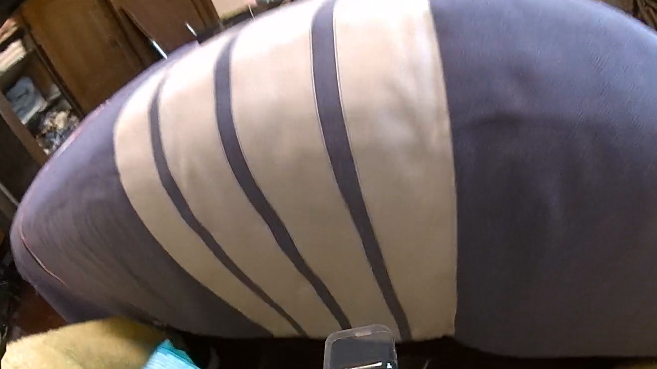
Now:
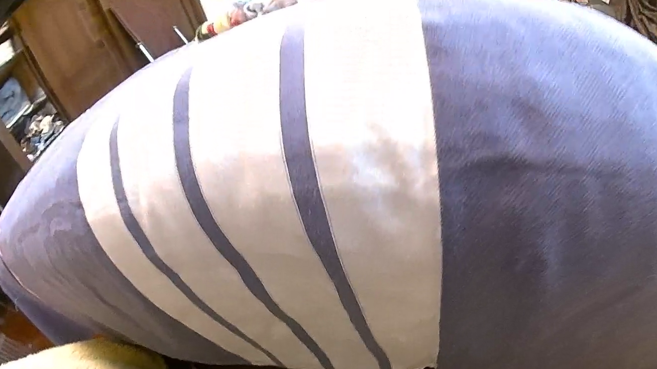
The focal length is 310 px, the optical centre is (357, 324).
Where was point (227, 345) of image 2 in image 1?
[252, 313]
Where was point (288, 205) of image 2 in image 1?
[321, 159]
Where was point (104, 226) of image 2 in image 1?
[140, 191]
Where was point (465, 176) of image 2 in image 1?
[472, 130]
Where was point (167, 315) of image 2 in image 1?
[195, 281]
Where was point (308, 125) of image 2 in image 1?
[338, 89]
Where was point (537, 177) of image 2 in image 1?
[534, 130]
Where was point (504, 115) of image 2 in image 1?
[502, 80]
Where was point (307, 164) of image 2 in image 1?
[338, 122]
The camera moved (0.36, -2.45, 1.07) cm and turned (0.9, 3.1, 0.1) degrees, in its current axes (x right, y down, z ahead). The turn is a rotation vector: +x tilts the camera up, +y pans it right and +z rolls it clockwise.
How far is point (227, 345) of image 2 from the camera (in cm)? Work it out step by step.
Match in image 1: (252, 313)
Lens distortion: too large to triangulate
Depth by eye ≈ 26.2 cm
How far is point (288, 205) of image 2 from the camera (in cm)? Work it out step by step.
Match in image 1: (321, 159)
Lens distortion: too large to triangulate
Depth by eye ≈ 10.7 cm
